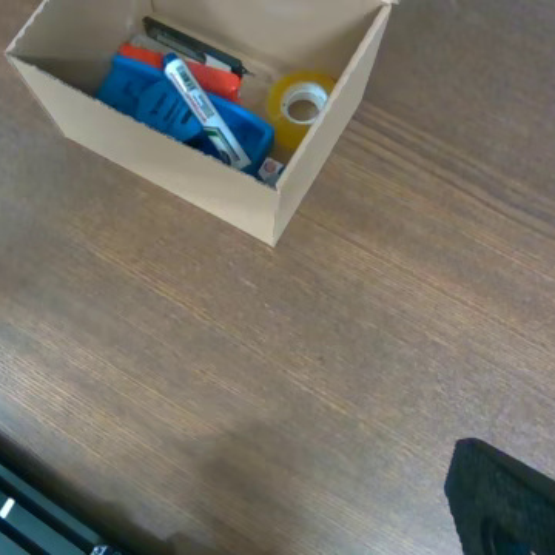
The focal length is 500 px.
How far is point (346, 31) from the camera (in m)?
0.322
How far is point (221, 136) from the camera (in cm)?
35.2
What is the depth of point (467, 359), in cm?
33.2
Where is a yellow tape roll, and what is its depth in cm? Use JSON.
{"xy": [299, 93], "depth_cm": 37.5}
